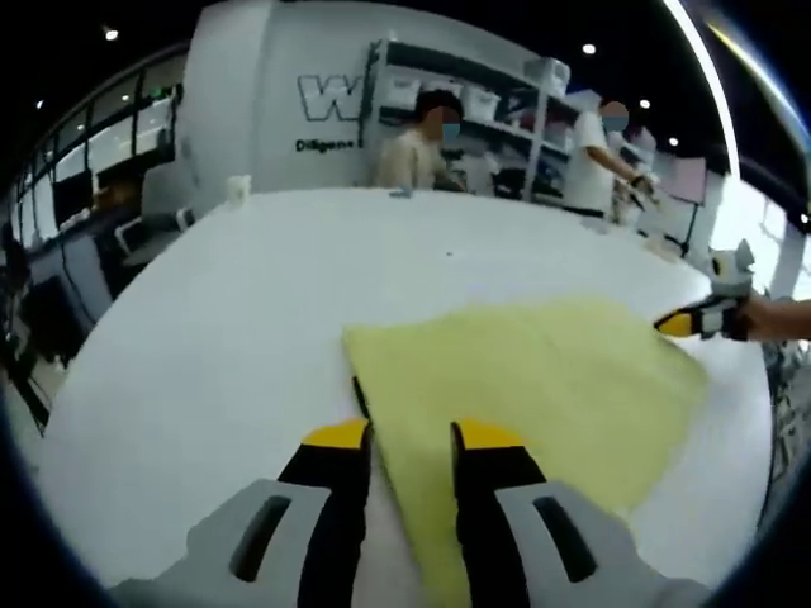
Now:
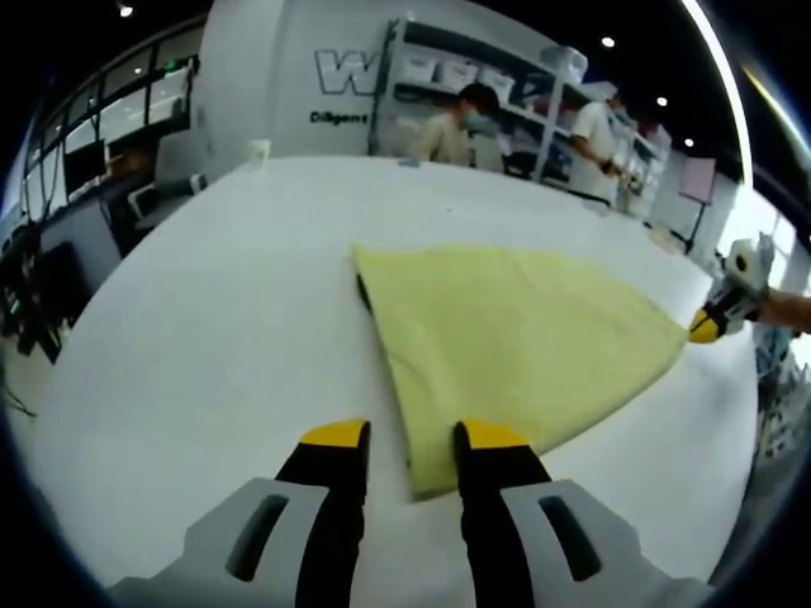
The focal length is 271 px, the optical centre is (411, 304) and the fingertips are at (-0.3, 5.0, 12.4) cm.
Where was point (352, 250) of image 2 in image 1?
[347, 335]
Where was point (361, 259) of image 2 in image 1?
[357, 352]
